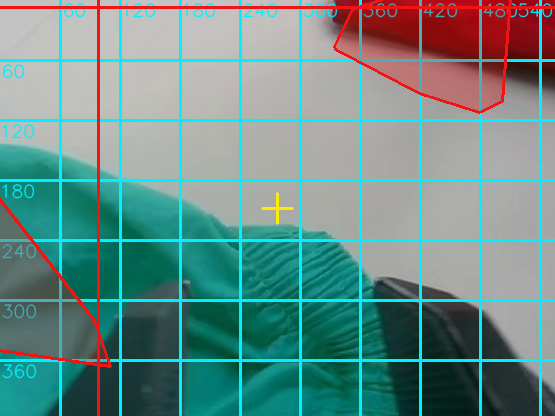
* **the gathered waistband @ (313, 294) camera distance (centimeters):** 11.9
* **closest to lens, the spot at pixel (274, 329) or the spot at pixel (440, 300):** spot at pixel (440, 300)
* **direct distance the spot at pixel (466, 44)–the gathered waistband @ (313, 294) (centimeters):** 19.0
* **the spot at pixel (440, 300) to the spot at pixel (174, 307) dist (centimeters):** 4.0
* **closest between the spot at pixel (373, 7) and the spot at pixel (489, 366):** spot at pixel (489, 366)
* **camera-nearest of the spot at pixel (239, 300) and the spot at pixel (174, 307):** spot at pixel (174, 307)
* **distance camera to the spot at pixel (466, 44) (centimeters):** 26.4
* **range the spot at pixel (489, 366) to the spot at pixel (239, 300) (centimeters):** 6.4
